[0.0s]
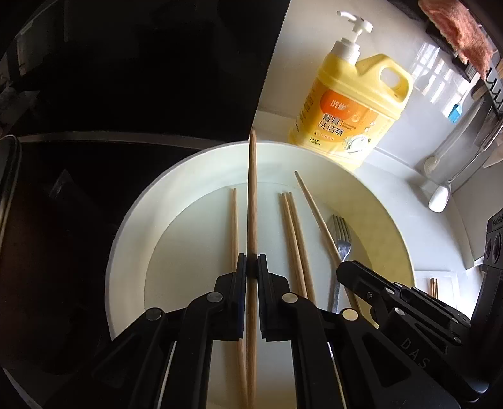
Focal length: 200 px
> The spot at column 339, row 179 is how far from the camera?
0.215 metres.
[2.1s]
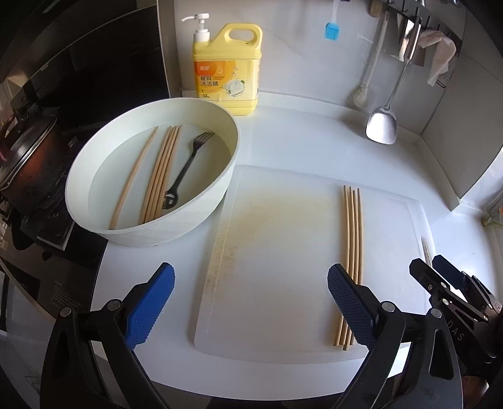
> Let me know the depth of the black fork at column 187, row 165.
0.287 metres.
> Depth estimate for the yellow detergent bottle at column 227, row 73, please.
0.325 metres.
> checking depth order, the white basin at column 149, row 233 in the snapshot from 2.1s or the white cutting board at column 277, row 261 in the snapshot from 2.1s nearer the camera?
The white basin.
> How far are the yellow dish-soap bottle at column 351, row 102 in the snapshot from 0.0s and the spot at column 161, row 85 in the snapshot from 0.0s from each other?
0.242 metres.
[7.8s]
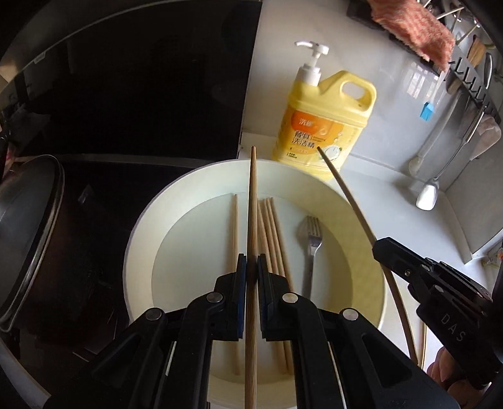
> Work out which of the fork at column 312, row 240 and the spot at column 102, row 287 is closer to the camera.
The spot at column 102, row 287.
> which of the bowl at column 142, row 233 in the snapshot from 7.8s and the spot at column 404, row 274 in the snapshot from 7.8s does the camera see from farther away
The bowl at column 142, row 233 in the snapshot from 7.8s.
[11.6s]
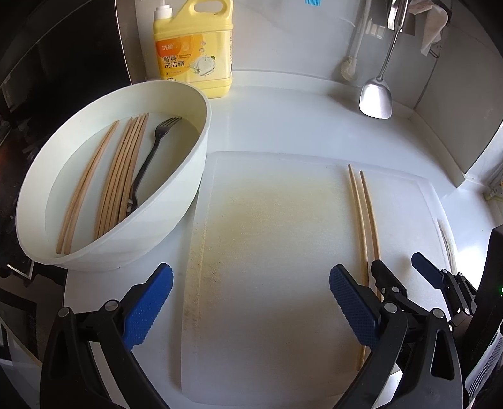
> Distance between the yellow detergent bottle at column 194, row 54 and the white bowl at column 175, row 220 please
0.283 metres.
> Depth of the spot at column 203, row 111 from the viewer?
0.197 metres.
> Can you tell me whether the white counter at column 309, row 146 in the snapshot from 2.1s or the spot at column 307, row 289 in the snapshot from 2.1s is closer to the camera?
The spot at column 307, row 289 in the snapshot from 2.1s.
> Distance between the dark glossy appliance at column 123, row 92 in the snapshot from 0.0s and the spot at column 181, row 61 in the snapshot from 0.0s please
0.102 metres.
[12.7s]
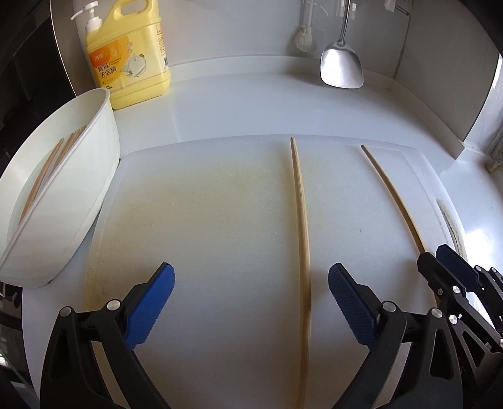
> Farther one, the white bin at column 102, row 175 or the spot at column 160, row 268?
The white bin at column 102, row 175.
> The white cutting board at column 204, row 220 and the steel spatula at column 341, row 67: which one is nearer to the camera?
The white cutting board.
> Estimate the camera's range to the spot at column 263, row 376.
0.079 metres.
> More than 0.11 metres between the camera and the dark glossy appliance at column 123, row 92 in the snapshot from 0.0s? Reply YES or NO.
YES.
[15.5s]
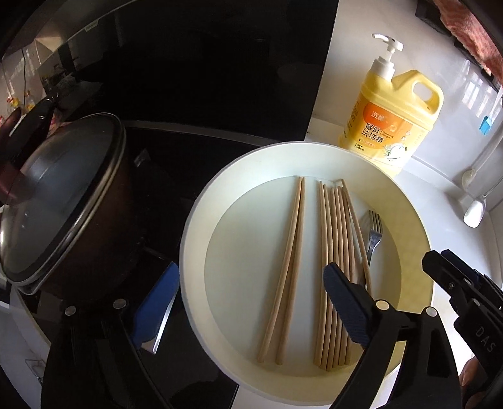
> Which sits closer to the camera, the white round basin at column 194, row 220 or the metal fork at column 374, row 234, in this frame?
The white round basin.
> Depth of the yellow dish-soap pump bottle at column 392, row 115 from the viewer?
0.207 metres.
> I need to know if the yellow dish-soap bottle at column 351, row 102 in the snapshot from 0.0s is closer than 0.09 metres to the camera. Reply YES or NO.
NO.
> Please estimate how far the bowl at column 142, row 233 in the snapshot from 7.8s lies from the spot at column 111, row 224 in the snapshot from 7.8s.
0.072 metres.
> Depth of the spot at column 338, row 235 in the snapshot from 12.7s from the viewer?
0.128 metres.
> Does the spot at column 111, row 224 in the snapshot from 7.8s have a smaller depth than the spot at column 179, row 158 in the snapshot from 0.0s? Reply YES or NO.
YES.
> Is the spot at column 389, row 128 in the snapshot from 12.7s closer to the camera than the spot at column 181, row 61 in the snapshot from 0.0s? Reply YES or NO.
NO.
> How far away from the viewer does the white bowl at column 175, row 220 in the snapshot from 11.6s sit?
0.168 metres.
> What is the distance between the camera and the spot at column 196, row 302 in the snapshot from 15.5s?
0.146 metres.
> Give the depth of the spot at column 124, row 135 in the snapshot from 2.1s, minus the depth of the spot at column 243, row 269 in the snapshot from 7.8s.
0.219 metres.
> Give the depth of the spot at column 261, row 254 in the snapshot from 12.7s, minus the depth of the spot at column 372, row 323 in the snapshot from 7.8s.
-0.032 metres.
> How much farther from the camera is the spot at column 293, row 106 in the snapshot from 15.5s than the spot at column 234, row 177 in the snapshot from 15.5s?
0.051 metres.
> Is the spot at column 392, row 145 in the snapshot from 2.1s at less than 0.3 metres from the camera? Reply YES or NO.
NO.
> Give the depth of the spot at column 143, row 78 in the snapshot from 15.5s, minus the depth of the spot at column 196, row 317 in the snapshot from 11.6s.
0.139 metres.
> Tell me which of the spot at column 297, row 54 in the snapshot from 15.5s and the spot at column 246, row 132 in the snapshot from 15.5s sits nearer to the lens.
The spot at column 297, row 54 in the snapshot from 15.5s.
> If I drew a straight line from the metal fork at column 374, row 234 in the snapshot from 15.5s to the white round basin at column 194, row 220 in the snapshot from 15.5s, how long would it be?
0.218 metres.
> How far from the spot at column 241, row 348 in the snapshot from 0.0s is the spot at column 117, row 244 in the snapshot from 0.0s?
0.131 metres.
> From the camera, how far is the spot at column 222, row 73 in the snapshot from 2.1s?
0.325 metres.
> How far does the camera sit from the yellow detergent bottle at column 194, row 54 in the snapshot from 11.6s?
0.250 metres.
